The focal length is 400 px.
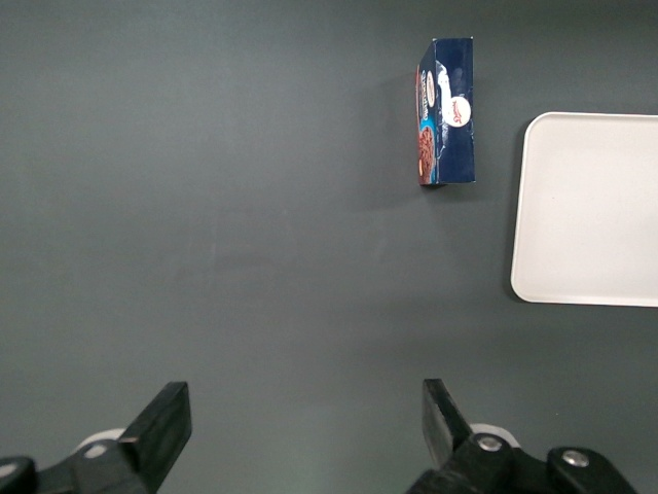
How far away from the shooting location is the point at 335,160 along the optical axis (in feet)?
1.823

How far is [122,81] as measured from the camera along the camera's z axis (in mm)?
535

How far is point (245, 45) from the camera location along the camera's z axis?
0.532m

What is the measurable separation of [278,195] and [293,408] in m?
0.320

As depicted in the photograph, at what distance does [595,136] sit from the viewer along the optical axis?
54.1 cm

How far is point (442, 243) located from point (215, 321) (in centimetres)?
34.8

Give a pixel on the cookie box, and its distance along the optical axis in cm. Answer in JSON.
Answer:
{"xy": [448, 112], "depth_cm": 43.8}

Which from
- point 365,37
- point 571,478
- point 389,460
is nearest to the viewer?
point 571,478

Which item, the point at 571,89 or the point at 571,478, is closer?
the point at 571,478

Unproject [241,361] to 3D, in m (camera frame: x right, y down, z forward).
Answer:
(-0.135, 0.163, 0.593)

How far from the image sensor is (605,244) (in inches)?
22.07

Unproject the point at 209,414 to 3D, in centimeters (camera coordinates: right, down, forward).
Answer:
(-18.8, 24.8, 60.8)

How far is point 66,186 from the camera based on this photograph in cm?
55.6

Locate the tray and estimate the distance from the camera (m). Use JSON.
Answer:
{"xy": [590, 205], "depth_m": 0.554}

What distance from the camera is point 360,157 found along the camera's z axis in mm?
554

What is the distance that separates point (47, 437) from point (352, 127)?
65.9 cm

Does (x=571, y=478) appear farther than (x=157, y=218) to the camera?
No

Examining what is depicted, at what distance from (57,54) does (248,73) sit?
25.5cm

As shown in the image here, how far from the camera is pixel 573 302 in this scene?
1.869ft
